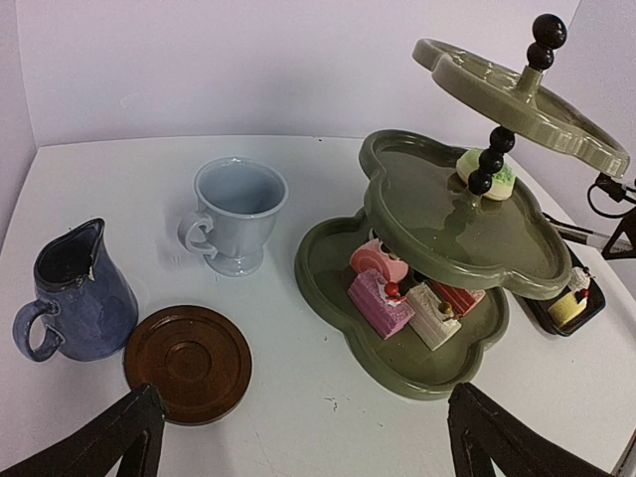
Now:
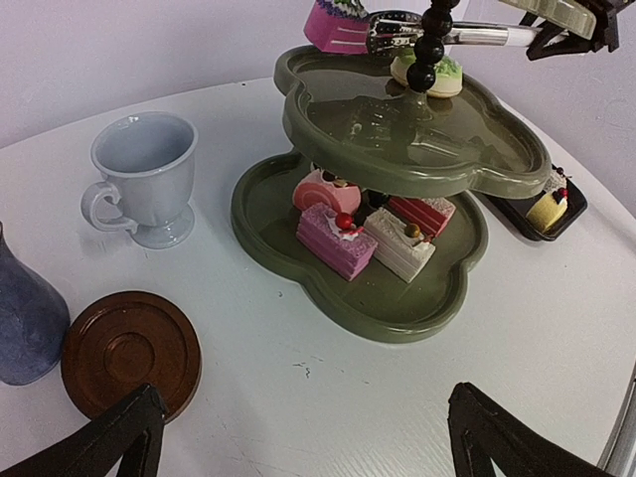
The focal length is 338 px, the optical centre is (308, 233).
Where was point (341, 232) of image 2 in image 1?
[387, 298]
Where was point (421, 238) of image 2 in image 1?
[451, 316]
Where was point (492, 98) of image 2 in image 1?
[535, 205]
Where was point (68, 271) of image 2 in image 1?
[142, 274]
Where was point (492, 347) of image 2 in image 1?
hidden
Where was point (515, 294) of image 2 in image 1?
[521, 378]
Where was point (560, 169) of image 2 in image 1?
[587, 268]
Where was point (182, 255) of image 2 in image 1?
[248, 287]
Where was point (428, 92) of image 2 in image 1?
[483, 195]
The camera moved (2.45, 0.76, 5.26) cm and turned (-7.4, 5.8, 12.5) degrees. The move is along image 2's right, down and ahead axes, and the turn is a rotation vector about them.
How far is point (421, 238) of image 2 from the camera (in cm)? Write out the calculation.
Match in image 1: (451, 316)
Lens distortion: too large to triangulate
Depth by eye ≈ 28.8 cm
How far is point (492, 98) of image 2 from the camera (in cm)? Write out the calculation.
Match in image 1: (535, 205)
Lens distortion: too large to triangulate
Depth by eye ≈ 27.9 cm
